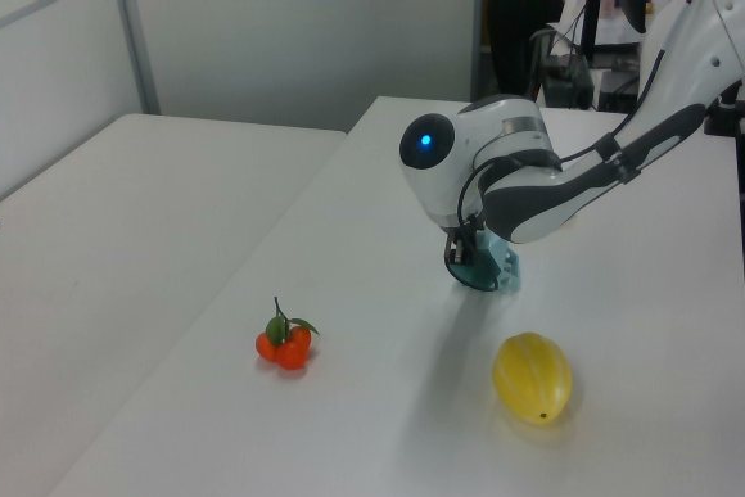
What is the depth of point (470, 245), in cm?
116.8
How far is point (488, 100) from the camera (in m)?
0.944
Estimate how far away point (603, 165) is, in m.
0.854
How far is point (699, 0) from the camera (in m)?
0.796
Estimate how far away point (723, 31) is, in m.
0.783
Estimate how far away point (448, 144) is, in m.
0.897
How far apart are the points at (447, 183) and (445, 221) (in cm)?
11.3
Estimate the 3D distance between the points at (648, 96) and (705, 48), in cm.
6.9
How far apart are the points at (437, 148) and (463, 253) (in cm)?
27.3
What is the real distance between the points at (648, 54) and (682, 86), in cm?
5.3
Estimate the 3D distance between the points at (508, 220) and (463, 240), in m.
0.225
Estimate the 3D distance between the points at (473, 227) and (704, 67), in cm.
37.1
